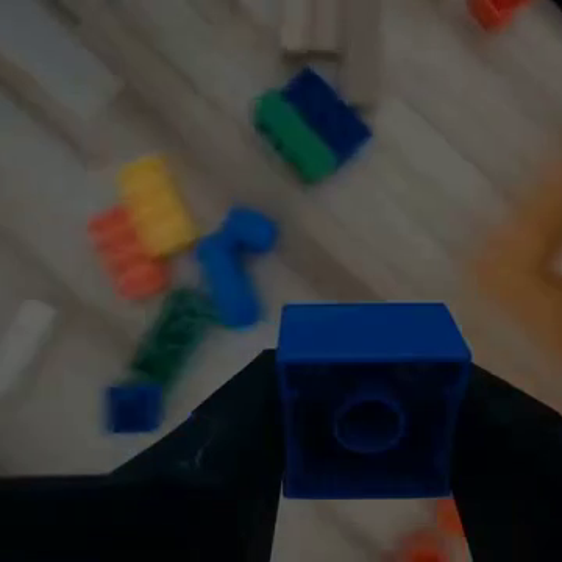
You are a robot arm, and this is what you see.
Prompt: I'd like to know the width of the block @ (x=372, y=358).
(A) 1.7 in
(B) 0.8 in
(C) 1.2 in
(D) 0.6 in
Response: C

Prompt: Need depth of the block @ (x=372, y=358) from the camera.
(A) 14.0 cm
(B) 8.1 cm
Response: B

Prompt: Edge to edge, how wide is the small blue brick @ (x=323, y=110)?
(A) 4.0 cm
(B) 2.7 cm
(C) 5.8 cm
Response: B

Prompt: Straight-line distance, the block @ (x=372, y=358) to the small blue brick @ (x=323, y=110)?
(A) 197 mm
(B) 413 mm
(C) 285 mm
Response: C

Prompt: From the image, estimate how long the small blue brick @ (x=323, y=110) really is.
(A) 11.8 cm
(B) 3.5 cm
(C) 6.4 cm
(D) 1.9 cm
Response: C

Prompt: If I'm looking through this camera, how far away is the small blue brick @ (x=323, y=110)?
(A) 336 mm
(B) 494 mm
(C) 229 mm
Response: A

